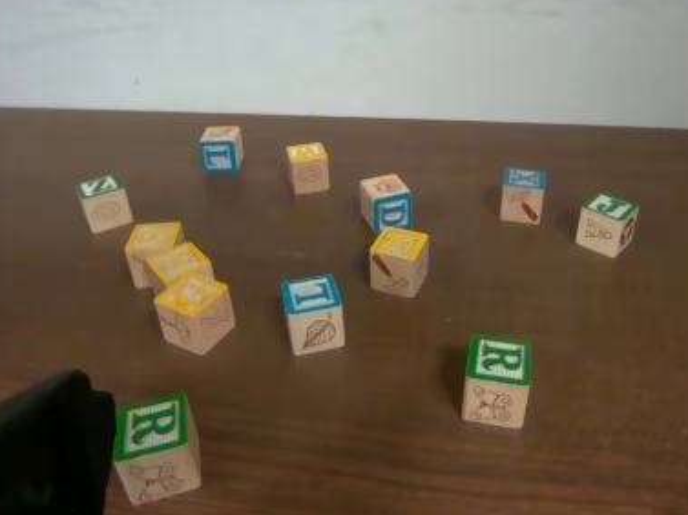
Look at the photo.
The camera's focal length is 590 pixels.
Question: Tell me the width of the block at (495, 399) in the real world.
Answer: Around 30 mm, I'd say.

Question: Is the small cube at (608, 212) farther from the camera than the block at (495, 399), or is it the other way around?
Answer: The small cube is further away.

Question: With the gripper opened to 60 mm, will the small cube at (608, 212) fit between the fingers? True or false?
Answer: true

